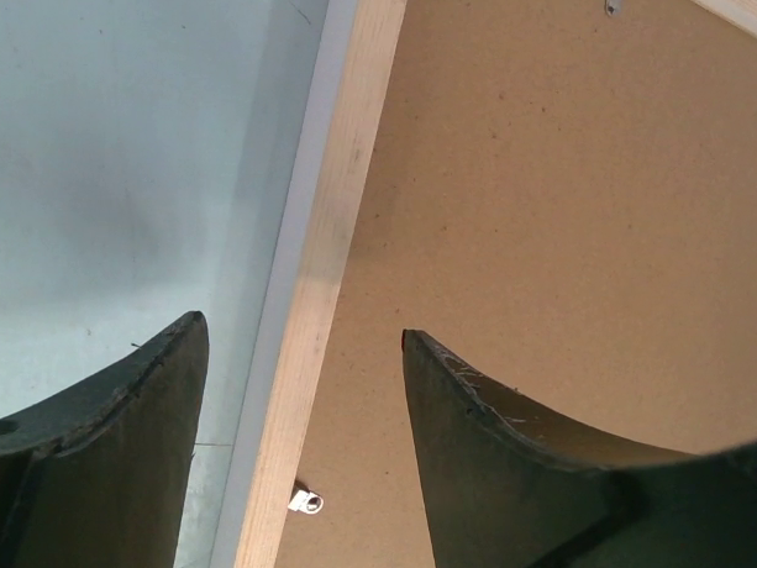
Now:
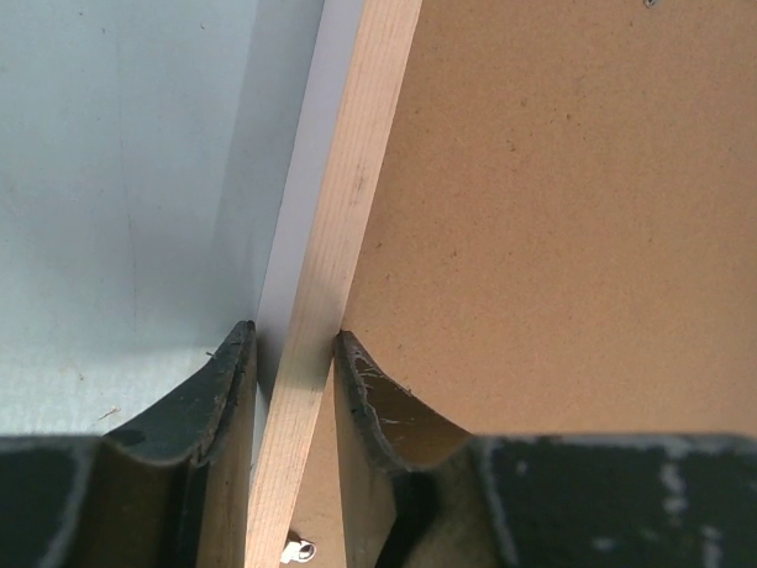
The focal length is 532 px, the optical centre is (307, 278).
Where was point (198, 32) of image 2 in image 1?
[180, 31]
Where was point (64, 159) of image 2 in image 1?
[71, 140]
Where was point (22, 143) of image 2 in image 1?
[36, 126]
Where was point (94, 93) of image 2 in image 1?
[95, 83]
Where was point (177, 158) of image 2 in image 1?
[166, 138]
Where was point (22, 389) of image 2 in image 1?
[38, 342]
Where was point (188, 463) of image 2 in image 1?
on the gripper
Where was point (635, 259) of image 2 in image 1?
[605, 231]
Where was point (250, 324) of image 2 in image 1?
moved
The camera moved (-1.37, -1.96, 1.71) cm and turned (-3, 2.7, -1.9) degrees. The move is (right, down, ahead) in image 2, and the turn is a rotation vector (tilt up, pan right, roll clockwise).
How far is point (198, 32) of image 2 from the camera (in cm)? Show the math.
Same point in image 1: (180, 31)
Lens distortion: small
Corrected for the turn = (180, 31) rotated by (3, -2.7, 1.9) degrees = (158, -12)
Disparity in y = -12 − 32 = -44 px
Pixels from centre = -12 − 278 = -290 px
Depth = (focal length × move down − pixels from centre × move ahead) / disparity = (532 × (-1.96) − (-290) × 1.71) / (-44) = (-1042.72 − (-495.9)) / (-44) = -546.82 / (-44) = 12.4 cm
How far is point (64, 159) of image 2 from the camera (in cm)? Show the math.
Same point in image 1: (71, 140)
Lens distortion: small
Corrected for the turn = (71, 140) rotated by (3, -2.7, 1.9) degrees = (42, 98)
Disparity in y = 98 − 159 = -61 px
Pixels from centre = 98 − 278 = -180 px
Depth = (focal length × move down − pixels from centre × move ahead) / disparity = (532 × (-1.96) − (-180) × 1.71) / (-61) = (-1042.72 − (-307.8)) / (-61) = -734.92 / (-61) = 12.0 cm
